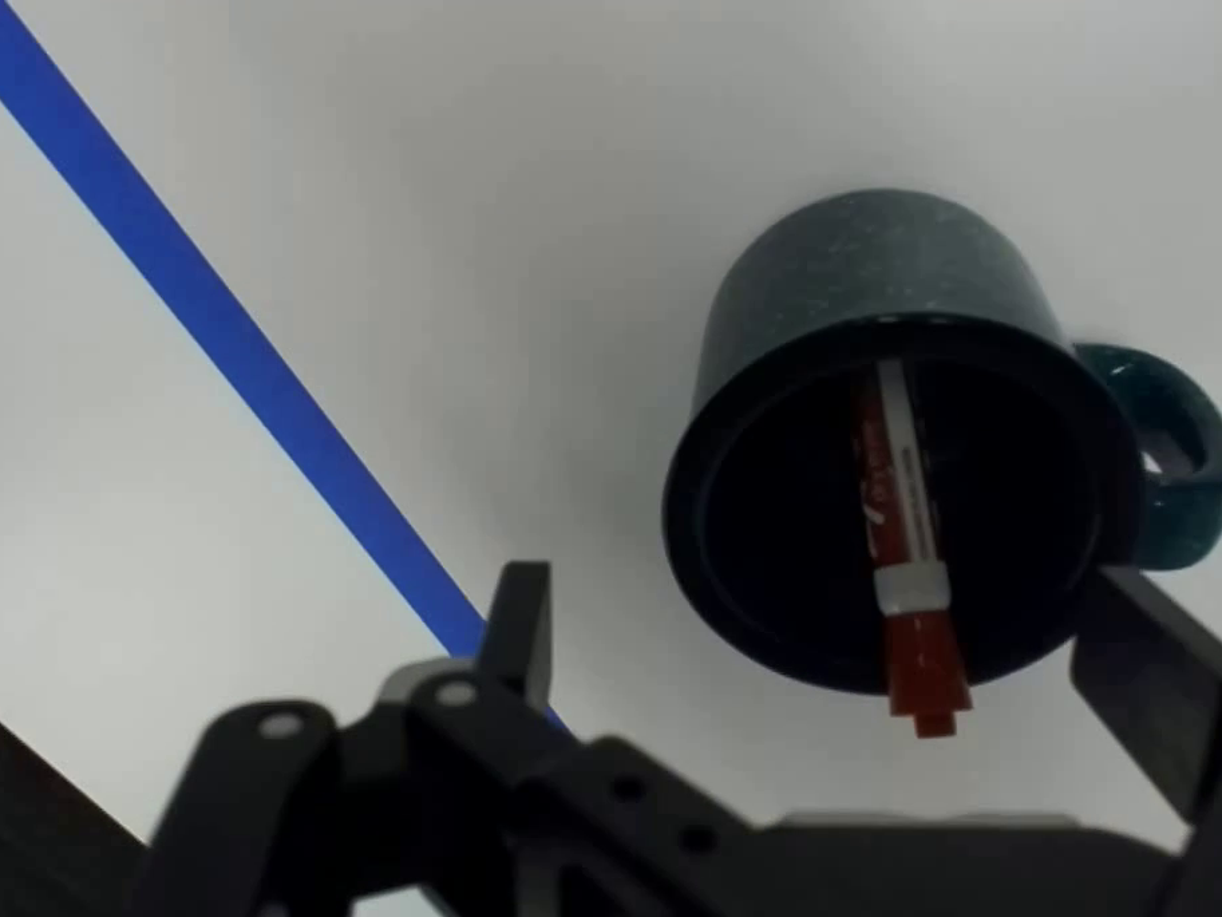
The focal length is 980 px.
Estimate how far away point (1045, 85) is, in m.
0.24
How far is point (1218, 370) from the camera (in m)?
0.27
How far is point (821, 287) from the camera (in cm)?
20.8
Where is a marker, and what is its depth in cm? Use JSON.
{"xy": [906, 549], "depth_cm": 22.5}
